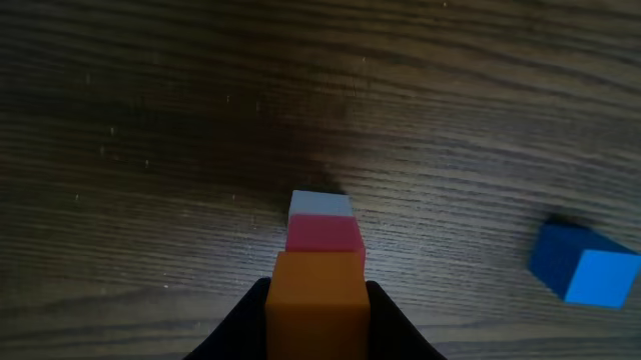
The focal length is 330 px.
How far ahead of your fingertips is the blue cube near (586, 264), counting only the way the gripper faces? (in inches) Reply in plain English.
Measured along the approach axis, the fingertips are short of the blue cube near (586, 264) by 1.6 in.

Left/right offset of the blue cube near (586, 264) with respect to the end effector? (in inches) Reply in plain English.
Relative to the jaws, the side-to-side position of the blue cube near (586, 264) is 4.4 in to the right.

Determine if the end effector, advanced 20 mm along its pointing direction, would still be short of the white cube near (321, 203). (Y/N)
Y

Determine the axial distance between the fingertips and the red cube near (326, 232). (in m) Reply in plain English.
Projected onto the approach axis, the distance from the fingertips to the red cube near (326, 232) comes to 0.025 m.

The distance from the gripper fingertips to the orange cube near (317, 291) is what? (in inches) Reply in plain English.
Straight-line range from the fingertips to the orange cube near (317, 291): 0.6 in.

